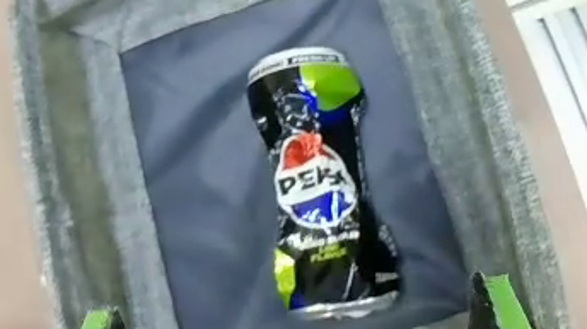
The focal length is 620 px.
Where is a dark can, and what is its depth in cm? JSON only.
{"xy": [335, 259], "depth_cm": 27.8}
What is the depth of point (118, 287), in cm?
33.8
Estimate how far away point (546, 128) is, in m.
0.32
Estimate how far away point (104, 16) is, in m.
0.36
